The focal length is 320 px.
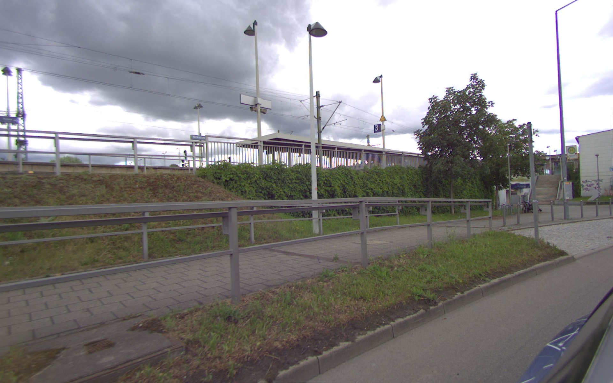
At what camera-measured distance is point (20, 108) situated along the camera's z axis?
99.1 ft

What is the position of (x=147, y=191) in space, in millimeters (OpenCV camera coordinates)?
(-3881, 79, 7943)

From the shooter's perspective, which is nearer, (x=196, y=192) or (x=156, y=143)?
(x=196, y=192)

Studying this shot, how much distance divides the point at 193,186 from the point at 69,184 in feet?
9.27

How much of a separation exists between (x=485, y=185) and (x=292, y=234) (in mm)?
28921

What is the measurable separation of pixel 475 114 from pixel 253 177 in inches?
636

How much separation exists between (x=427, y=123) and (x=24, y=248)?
67.1ft

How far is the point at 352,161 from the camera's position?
652 inches

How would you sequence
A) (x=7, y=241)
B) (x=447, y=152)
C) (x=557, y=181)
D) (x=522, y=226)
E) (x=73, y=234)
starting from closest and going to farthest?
(x=7, y=241)
(x=73, y=234)
(x=522, y=226)
(x=447, y=152)
(x=557, y=181)

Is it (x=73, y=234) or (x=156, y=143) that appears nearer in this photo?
(x=73, y=234)

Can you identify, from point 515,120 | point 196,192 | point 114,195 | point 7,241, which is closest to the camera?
point 7,241

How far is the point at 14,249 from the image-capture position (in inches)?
205

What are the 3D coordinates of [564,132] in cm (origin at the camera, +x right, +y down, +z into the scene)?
(1293, -263, 1560)

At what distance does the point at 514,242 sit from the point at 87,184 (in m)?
9.99

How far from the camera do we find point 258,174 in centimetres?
1157

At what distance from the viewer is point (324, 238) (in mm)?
8580

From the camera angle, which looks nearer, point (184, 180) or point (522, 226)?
point (184, 180)

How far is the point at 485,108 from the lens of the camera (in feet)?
72.5

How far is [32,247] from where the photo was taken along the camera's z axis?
5358 mm

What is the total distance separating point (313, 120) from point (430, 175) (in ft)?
50.3

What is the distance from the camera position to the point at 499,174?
30.5 meters

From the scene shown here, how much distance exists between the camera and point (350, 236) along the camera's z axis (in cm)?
930

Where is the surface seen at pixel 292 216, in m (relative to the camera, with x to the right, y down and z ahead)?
(-0.40, 1.09, 12.33)
